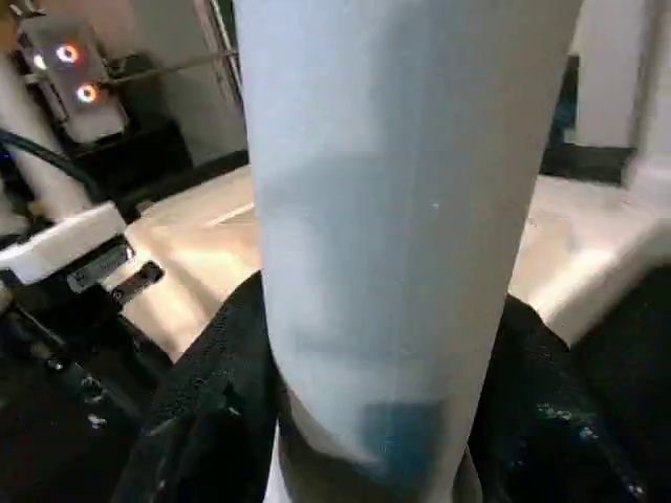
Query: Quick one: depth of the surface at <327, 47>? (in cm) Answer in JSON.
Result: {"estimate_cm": 4.5}
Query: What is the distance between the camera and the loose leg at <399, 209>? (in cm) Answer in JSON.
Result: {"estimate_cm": 5.0}
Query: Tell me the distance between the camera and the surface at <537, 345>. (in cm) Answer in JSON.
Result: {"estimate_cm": 7.2}
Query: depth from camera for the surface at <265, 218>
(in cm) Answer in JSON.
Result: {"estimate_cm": 6.2}
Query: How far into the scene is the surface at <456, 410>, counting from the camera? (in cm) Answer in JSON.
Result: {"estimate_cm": 6.7}
